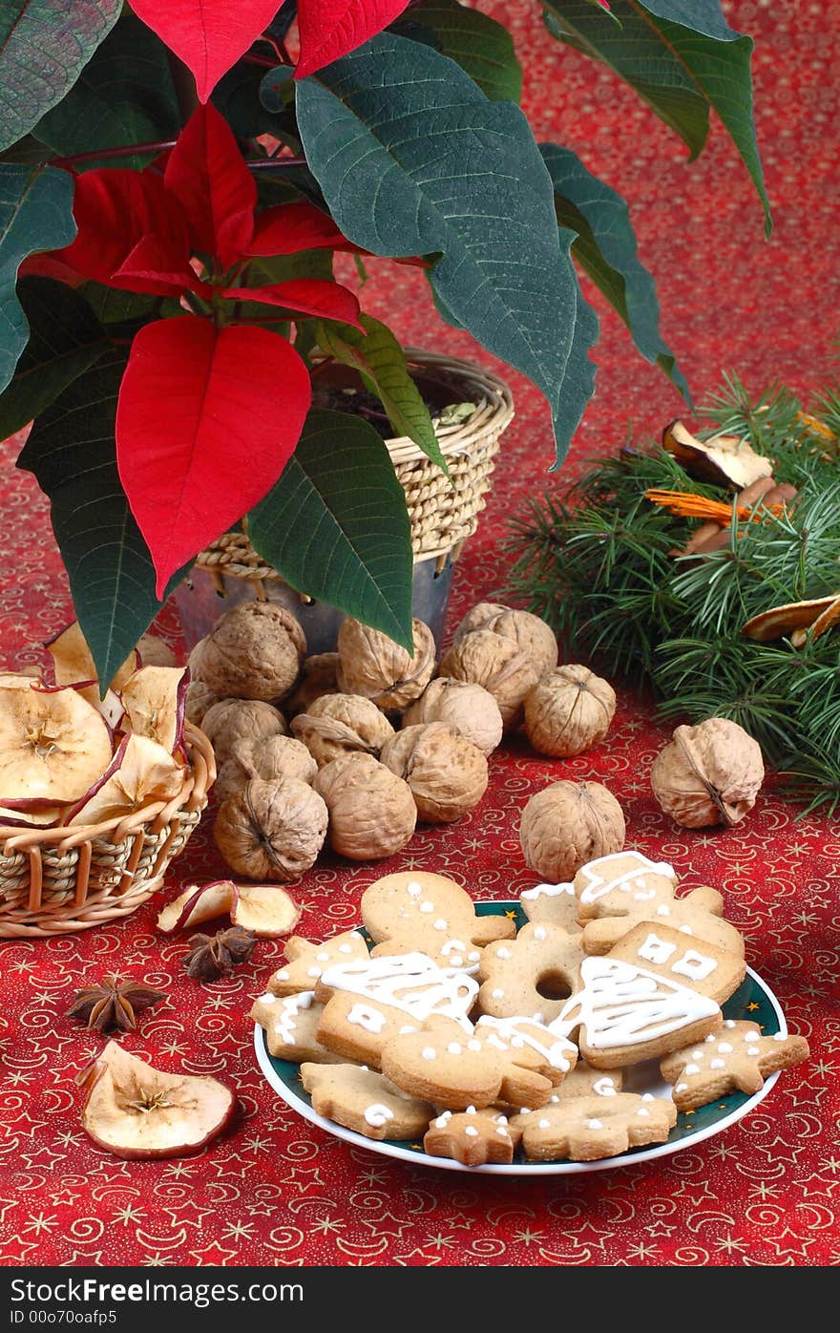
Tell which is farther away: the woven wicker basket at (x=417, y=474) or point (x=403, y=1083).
The woven wicker basket at (x=417, y=474)
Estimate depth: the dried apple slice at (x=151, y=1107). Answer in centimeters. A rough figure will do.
79 cm
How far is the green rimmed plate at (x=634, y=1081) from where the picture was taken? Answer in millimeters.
782 mm
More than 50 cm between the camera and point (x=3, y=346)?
Yes
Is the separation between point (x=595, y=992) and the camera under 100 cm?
Yes
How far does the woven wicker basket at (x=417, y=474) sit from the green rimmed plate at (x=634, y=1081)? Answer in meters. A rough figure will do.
0.33 m
